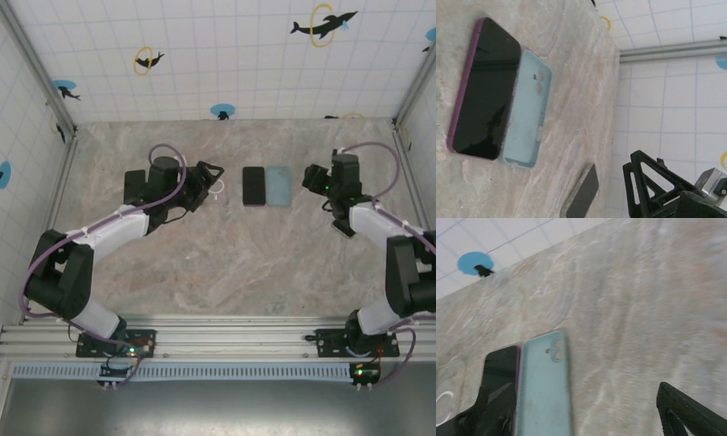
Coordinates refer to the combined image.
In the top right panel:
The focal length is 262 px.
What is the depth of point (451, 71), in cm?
24.9
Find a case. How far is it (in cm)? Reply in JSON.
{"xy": [528, 109], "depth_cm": 35.8}
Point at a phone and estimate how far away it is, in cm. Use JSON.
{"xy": [484, 89], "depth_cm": 27.7}
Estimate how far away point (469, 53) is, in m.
0.265
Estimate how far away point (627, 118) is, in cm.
76.4
